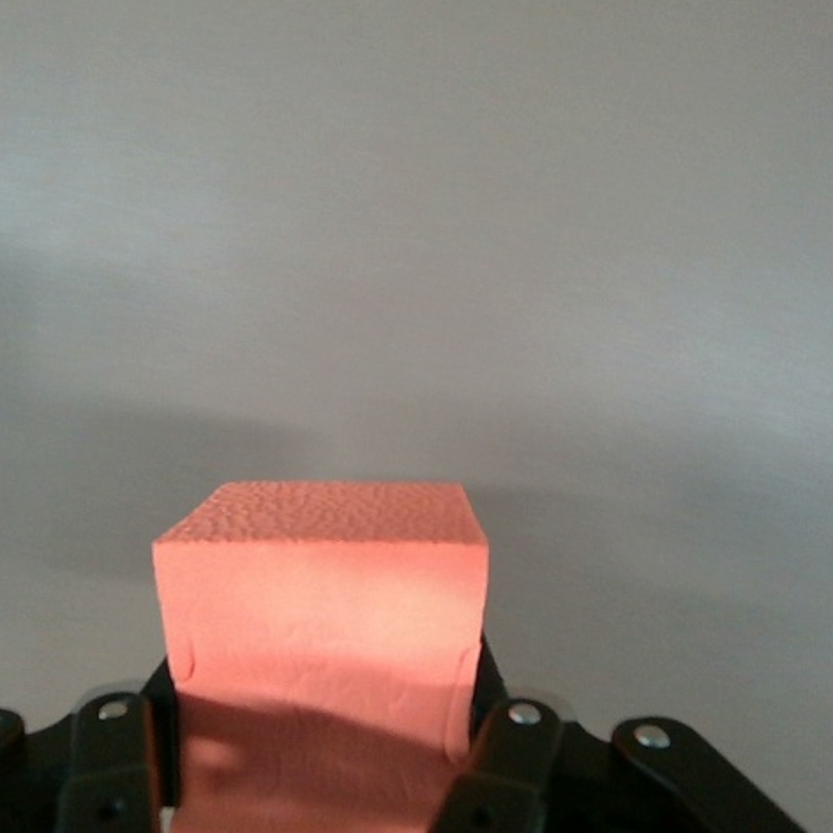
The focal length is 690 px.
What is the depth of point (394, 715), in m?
0.128
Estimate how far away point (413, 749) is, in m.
0.130
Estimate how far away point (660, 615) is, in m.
0.267
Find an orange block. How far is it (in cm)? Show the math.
Location: (322, 602)
Edges: (168, 657), (477, 657)
Apparent size = 477 − 168 = 309 px
Real size ≈ 5.7 cm
Distance = focal length × real size ÷ apparent size = 690 × 5.7 ÷ 309 = 12.7 cm
